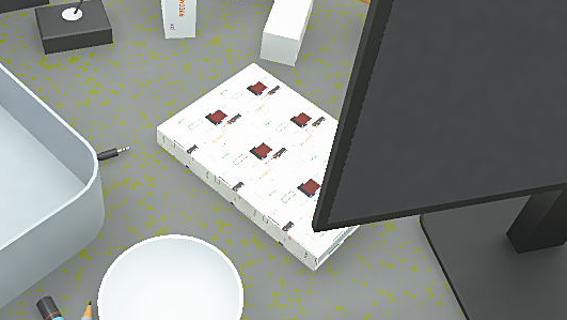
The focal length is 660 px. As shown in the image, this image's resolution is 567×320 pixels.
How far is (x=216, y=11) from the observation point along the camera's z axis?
2.946 feet

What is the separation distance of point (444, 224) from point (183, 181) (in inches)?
11.01

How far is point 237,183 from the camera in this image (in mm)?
683

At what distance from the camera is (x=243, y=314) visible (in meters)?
0.620

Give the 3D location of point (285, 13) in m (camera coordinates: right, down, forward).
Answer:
(0.003, -0.188, 0.840)

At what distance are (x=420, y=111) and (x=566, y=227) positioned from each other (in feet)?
1.044

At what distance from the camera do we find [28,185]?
677mm

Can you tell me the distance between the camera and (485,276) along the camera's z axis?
667mm

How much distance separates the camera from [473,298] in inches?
25.59

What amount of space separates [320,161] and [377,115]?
0.954 ft

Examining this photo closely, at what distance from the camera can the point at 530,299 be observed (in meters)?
0.657

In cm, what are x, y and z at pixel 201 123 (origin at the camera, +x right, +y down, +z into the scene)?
(-9.1, -4.0, 72.9)

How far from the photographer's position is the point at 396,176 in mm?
491
